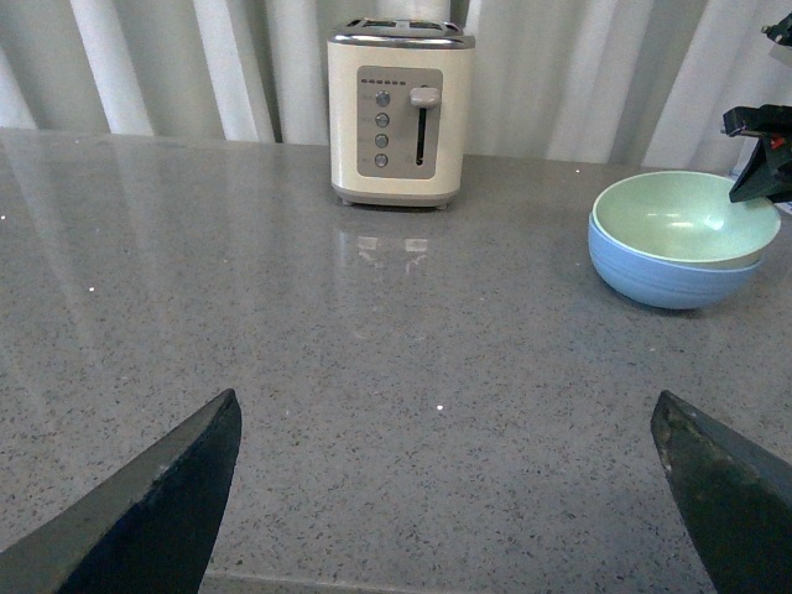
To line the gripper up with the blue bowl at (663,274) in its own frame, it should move 19.4 centimeters to the right and 9.6 centimeters down.
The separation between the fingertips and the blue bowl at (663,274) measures 33.5 centimeters.
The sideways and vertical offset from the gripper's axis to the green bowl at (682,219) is 25.8 centimeters to the right and 9.0 centimeters down.
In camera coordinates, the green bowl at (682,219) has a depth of 45.5 centimeters.
